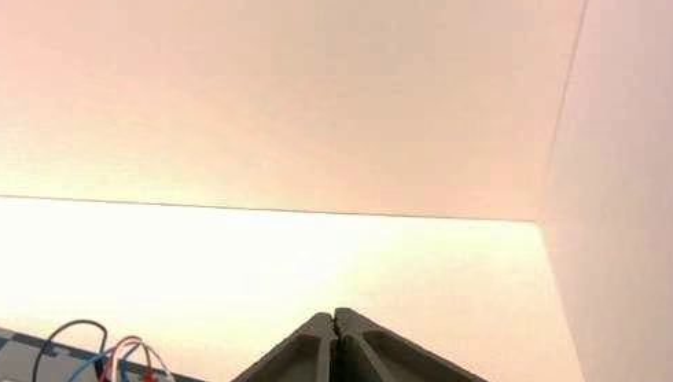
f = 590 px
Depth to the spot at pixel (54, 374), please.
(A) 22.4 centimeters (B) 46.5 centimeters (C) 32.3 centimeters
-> B
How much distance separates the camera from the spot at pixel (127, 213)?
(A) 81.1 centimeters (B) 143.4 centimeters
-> A
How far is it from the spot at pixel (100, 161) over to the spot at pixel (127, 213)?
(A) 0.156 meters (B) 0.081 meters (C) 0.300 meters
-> B
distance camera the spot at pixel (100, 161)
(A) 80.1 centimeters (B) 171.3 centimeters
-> A
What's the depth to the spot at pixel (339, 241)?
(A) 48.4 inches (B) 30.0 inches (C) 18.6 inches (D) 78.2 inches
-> B
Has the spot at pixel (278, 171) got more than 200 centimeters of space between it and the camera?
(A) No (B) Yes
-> A
